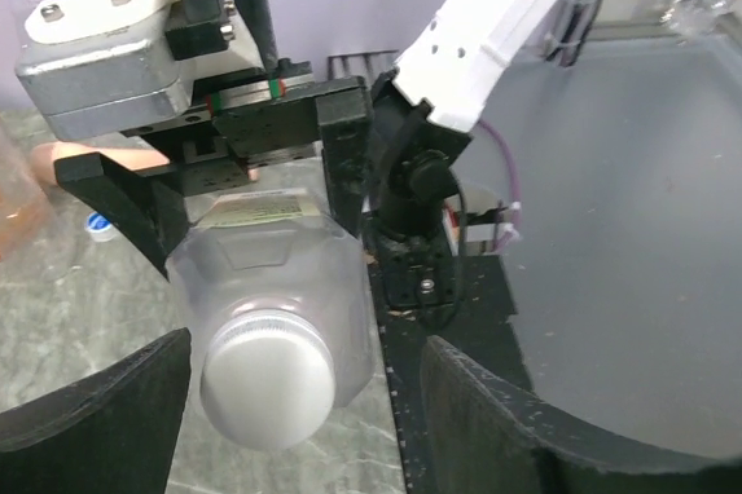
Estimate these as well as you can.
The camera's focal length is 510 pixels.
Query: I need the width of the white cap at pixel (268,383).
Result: 3.7 centimetres
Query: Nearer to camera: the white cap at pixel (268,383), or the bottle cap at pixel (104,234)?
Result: the white cap
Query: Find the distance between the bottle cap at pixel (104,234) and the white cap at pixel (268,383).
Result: 42.2 centimetres
